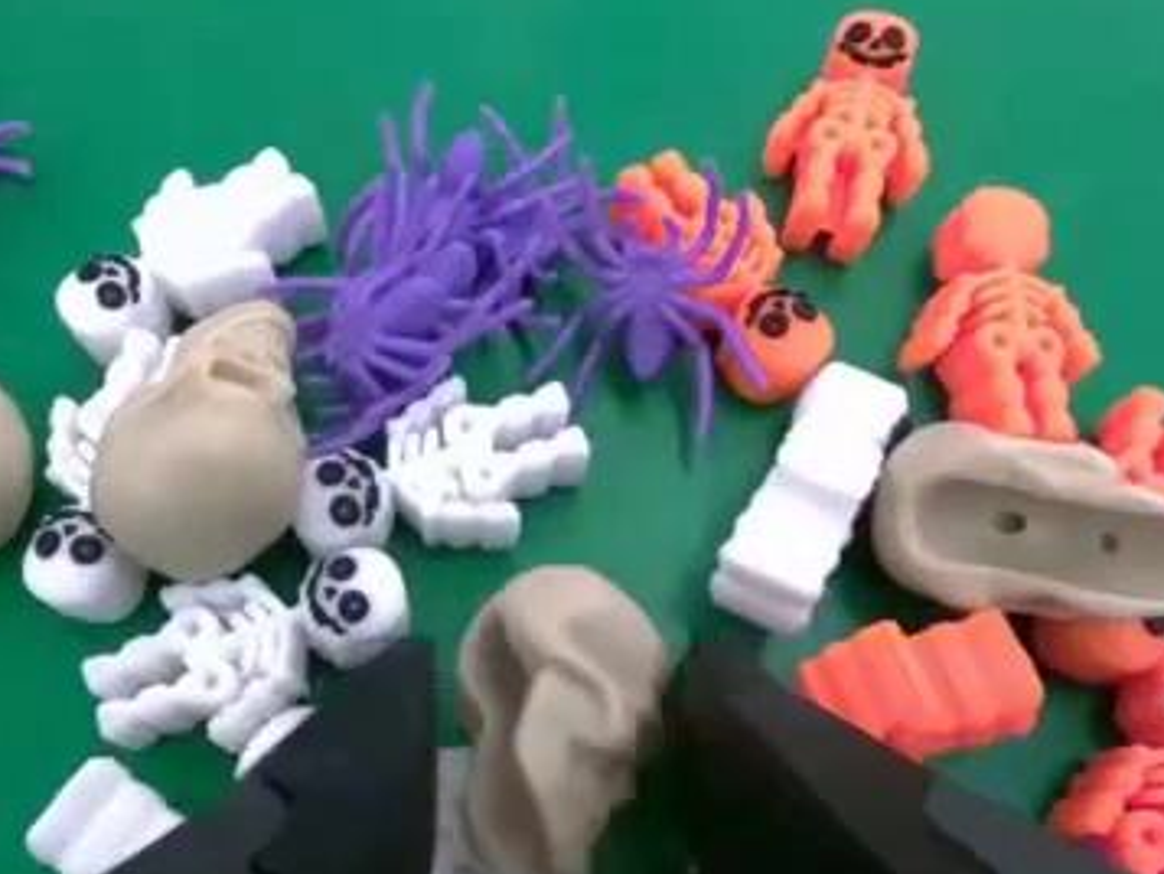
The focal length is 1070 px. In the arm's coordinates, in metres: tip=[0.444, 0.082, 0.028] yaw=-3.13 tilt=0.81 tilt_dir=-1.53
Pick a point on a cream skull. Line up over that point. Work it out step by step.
Cream skull: at (559, 696)
Where the gripper would land: (557, 679)
Gap right in the picture ≈ 0.000 m
Gap up in the picture ≈ -0.004 m
Picture right, in the arm's axes = (cos(yaw), sin(yaw)) = (cos(-3.13), sin(-3.13)) = (-1.000, -0.012)
Picture up, in the arm's axes = (-sin(yaw), cos(yaw)) = (0.012, -1.000)
Move = gap right × picture right + gap up × picture up = 0.000 × (-1.000, -0.012) + (-0.004) × (0.012, -1.000) = (0.000, 0.004) m
New position = tip + move = (0.444, 0.082) + (0.000, 0.004) = (0.444, 0.086) m
Distance to move = √(0.000² + 0.004²) = 0.004 m
Lined up already (within 0.02 m)? 0.004 < 0.02, so yes
